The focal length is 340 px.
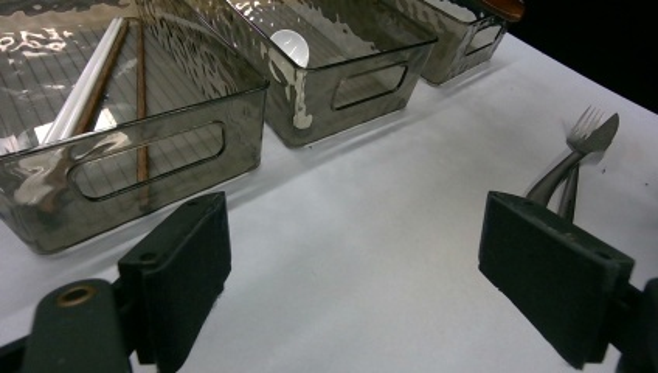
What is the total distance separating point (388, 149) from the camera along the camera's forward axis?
31.2 centimetres

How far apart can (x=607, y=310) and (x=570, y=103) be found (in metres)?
0.483

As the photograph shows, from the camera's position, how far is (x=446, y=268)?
0.242m

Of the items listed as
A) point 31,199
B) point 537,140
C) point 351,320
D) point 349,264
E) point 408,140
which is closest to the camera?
point 31,199

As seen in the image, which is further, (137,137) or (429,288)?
(429,288)

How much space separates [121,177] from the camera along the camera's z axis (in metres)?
0.233

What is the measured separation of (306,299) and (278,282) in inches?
0.81

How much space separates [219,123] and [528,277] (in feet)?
0.589

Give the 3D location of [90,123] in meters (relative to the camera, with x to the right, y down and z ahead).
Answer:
(-0.185, -0.049, 0.259)

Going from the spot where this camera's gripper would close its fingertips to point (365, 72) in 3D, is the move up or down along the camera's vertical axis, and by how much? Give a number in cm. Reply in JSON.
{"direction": "up", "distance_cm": 9.8}

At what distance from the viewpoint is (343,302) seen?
211mm

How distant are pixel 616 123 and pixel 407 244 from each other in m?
0.340

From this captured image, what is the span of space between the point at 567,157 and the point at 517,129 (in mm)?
57

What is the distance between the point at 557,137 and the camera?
15.11 inches

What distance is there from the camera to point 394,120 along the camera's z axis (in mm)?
342

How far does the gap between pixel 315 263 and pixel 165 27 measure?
265 millimetres

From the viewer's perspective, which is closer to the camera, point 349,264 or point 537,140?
point 349,264

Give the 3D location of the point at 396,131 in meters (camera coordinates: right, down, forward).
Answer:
(0.067, -0.055, 0.332)

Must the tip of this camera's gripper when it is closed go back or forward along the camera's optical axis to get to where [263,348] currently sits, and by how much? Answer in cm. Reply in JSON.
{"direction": "forward", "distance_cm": 7.1}

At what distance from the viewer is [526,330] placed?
8.78 inches

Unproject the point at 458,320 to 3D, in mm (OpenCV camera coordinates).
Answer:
(84, 87, 218)

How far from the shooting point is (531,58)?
514 millimetres

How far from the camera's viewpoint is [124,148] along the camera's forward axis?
174 millimetres

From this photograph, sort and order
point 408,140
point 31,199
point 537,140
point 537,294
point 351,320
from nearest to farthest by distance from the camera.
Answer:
point 537,294 < point 31,199 < point 351,320 < point 408,140 < point 537,140

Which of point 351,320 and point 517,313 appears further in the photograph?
point 517,313

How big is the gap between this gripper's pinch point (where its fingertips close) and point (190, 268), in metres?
0.057

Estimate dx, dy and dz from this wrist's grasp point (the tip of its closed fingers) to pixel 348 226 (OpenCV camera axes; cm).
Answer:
(0.5, 2.1, 13.5)
